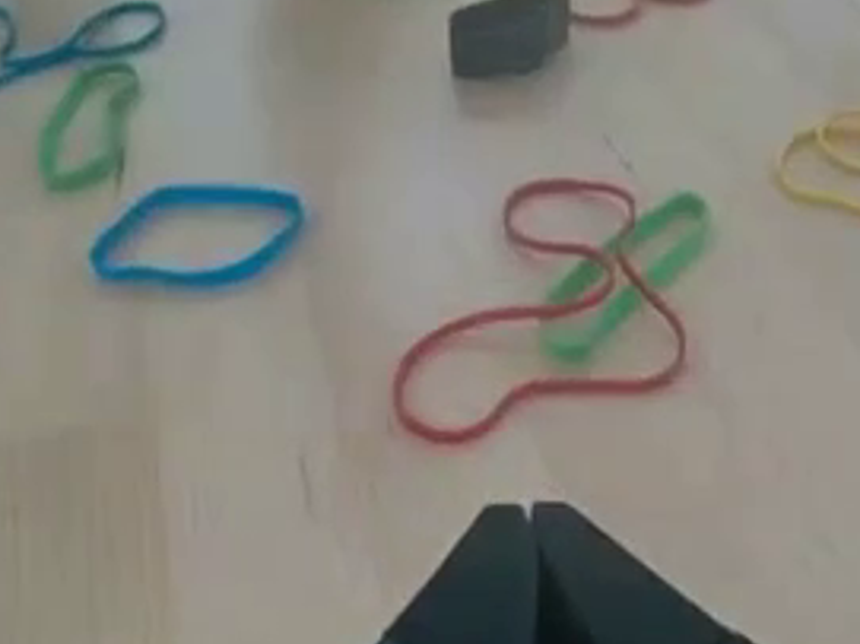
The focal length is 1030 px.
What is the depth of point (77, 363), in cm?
29.9
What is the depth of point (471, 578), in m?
0.085
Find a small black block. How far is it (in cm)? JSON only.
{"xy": [512, 30], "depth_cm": 37.8}
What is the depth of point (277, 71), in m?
0.408
